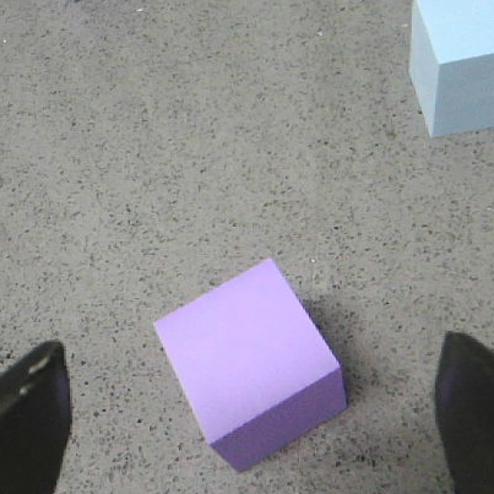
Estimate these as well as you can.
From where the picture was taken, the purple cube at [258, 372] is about 9.8 inches away.
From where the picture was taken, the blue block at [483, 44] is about 12.7 inches away.
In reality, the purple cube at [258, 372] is 2.3 inches wide.
